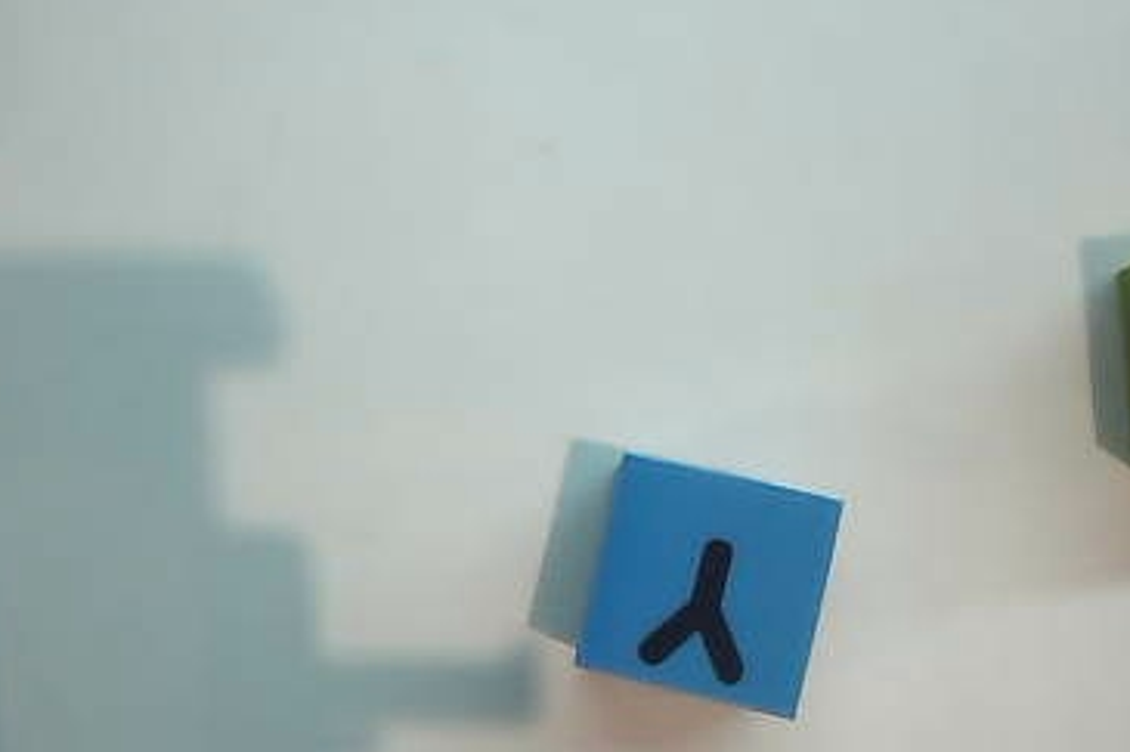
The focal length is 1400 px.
Looking at the blue block @ (713, 558), how wide is it? Report lengths in centimetres. Just the number.
Answer:
4.9
